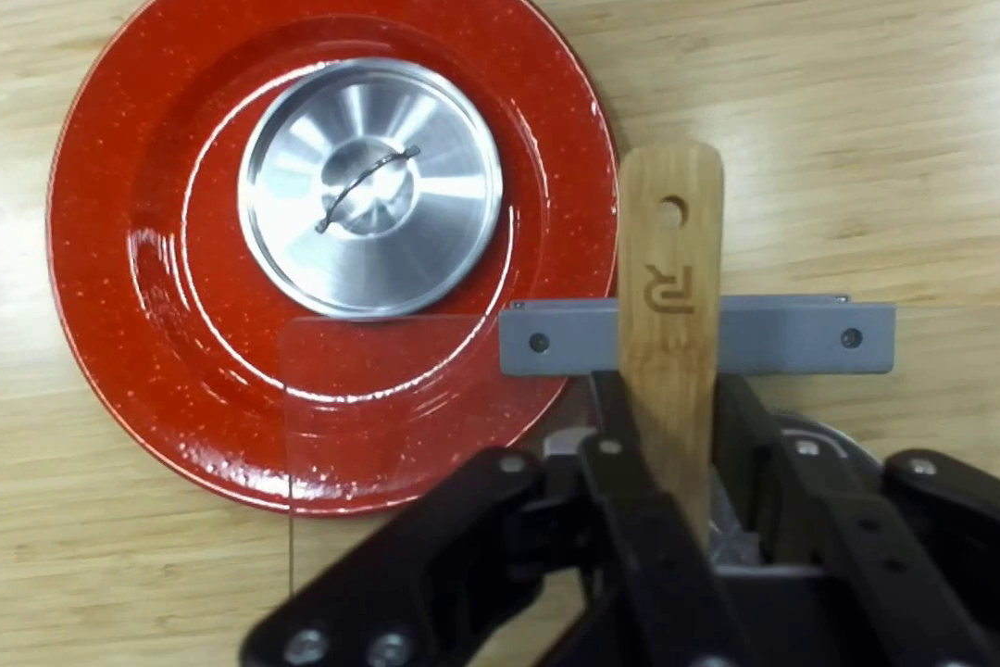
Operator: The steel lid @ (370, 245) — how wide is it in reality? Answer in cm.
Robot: about 12.0 cm
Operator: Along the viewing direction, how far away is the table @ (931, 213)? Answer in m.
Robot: about 0.293 m
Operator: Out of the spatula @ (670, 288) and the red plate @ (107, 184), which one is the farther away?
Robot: the red plate
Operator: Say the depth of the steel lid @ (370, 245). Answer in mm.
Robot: about 305 mm
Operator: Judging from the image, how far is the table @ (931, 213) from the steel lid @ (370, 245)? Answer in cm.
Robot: about 24.5 cm
